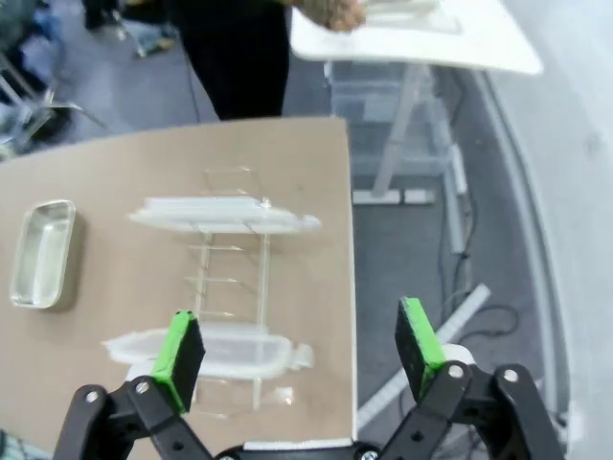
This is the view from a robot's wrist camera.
<question>Tell me the distance between the camera and the spot at pixel (229, 422). Measure in centimetres. Answer in JSON.</question>
<answer>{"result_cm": 40.8}</answer>
<question>checking depth order, the spot at pixel (45, 351) or the spot at pixel (536, 349) nearer the camera? Answer in JSON.</question>
<answer>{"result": "spot at pixel (45, 351)"}</answer>
<question>am i right that the spot at pixel (584, 225) is further from camera than the spot at pixel (13, 257)
Answer in JSON.</question>
<answer>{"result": true}</answer>
<question>Is the spot at pixel (389, 242) more distant from the camera than 100 centimeters? Answer in JSON.</question>
<answer>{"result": true}</answer>
